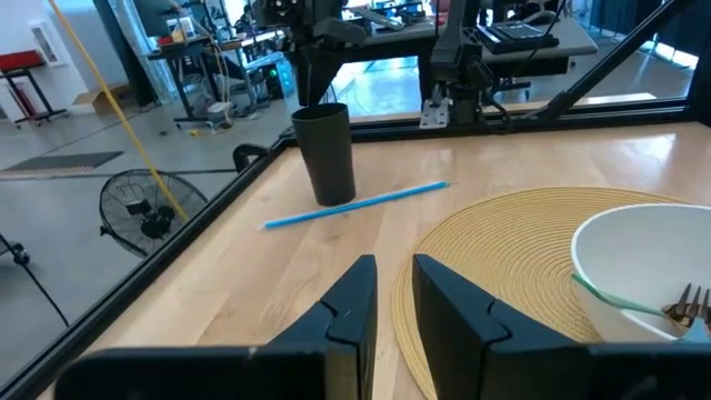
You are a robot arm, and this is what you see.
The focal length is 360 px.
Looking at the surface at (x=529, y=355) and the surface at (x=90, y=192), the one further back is the surface at (x=90, y=192).
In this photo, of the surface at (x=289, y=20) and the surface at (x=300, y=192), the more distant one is the surface at (x=300, y=192).
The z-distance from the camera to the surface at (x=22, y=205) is 121.1 inches.
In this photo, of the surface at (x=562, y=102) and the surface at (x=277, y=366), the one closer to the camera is the surface at (x=277, y=366).
